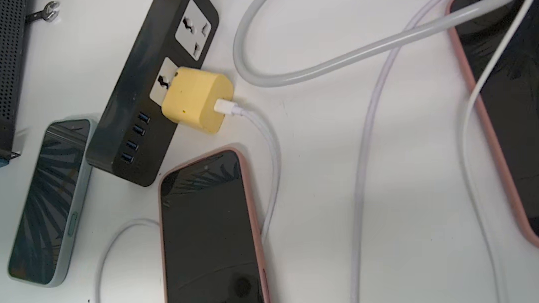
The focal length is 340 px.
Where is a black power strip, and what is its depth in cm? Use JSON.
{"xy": [154, 81], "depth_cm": 25.8}
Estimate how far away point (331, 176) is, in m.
0.222
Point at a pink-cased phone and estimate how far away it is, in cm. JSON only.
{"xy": [219, 278], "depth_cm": 22.1}
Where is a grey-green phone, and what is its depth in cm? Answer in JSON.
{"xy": [51, 201], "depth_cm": 31.8}
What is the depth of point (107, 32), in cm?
37.6
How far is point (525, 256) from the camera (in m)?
0.169
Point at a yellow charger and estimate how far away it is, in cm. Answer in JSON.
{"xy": [195, 99], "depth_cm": 25.4}
